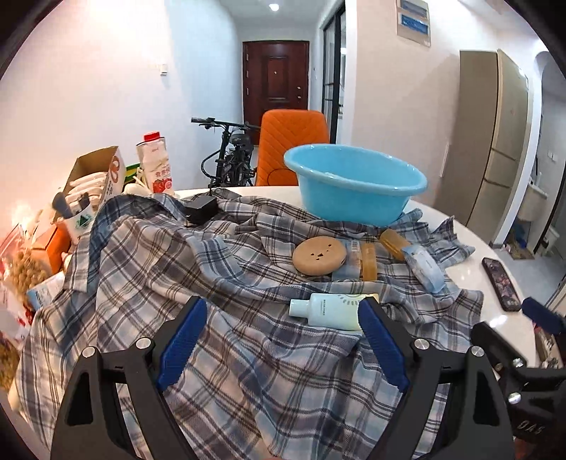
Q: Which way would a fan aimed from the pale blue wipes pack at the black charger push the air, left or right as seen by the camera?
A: Left.
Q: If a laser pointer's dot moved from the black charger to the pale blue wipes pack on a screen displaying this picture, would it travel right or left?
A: Right.
